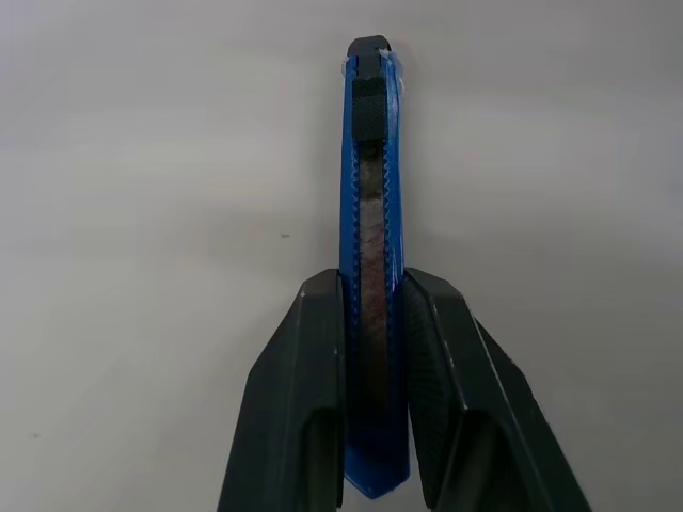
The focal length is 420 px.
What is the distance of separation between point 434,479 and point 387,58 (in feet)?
0.323

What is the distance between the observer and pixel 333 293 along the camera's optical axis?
0.079m

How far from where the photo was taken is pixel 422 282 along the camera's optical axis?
8.3cm

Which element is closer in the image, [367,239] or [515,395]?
[515,395]

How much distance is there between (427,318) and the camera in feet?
0.237

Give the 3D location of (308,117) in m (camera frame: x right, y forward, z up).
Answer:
(-0.009, 0.119, 0.040)

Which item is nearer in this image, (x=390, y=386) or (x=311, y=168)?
(x=390, y=386)

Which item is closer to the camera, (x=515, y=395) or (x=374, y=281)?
(x=515, y=395)

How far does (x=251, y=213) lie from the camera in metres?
0.112

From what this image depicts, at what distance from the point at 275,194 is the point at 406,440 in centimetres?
6.8

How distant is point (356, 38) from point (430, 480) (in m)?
0.113

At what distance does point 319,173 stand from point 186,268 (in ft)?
0.141

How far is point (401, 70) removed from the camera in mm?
114

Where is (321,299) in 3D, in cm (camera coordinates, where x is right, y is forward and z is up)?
(-0.3, 7.7, -0.8)

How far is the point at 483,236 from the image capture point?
10.4 centimetres

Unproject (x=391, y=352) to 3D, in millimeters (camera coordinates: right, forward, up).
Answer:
(10, 84, -19)

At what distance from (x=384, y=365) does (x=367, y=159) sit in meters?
0.048

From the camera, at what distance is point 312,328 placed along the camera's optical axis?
69 millimetres

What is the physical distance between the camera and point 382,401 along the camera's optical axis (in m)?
0.081

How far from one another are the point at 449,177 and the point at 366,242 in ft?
0.113

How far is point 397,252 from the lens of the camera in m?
0.090
